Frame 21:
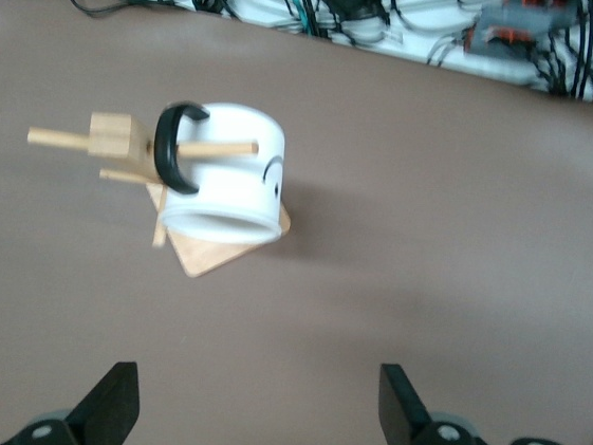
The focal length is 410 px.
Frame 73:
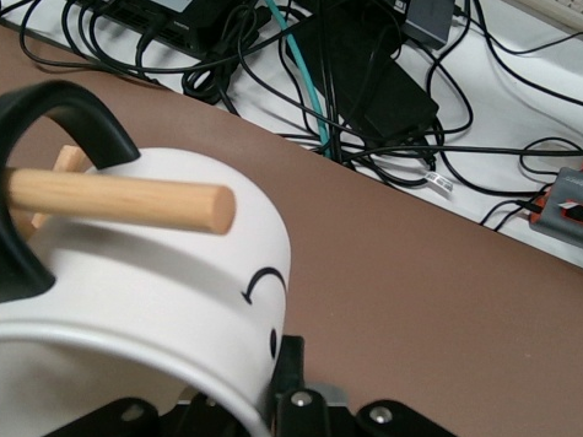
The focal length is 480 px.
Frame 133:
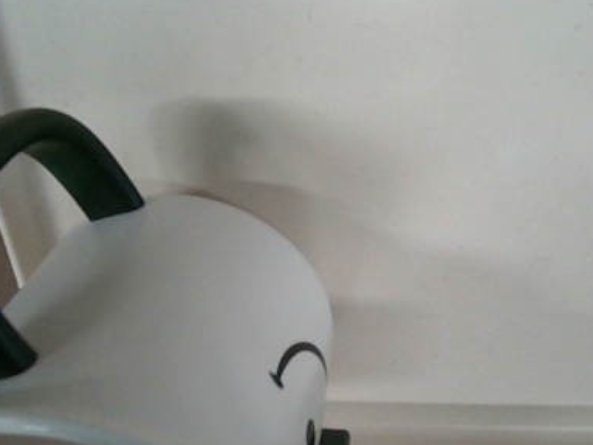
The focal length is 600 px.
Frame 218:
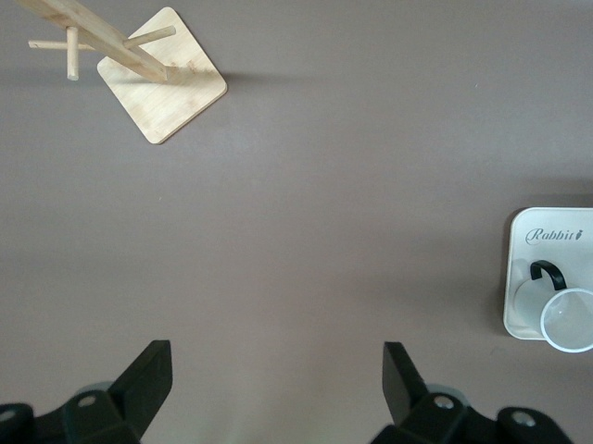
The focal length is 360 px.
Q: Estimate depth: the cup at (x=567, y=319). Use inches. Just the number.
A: 21.7
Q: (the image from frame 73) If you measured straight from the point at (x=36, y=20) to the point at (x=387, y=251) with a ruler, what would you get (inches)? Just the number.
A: 19.0
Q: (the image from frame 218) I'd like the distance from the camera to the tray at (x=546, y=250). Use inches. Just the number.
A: 22.8
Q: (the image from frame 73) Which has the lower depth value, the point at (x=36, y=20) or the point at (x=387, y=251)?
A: point at (x=387, y=251)
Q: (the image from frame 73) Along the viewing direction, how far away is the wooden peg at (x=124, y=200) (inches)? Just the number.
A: 3.7
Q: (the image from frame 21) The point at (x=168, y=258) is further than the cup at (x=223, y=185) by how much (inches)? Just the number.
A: 11.5
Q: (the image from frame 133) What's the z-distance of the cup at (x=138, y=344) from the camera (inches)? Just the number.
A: 4.7
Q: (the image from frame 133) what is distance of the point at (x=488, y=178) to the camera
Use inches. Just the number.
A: 6.8
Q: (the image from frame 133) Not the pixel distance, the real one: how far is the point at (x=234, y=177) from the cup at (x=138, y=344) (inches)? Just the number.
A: 3.0
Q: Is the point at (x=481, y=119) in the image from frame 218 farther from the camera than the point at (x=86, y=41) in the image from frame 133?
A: Yes.
